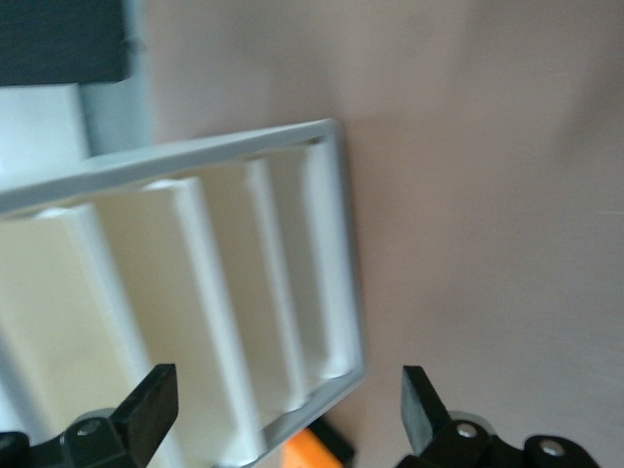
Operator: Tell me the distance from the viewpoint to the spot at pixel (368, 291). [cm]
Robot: Around 40.0 centimeters
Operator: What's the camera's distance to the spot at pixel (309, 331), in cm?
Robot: Around 41.1 centimeters
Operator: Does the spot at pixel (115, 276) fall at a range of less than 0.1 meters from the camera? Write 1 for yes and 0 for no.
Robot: 0
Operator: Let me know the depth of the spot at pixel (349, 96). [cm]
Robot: Around 34.6 centimeters
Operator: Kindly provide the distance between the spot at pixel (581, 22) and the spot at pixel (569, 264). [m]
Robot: Around 0.139 meters
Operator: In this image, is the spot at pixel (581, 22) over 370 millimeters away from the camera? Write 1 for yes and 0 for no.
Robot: 0
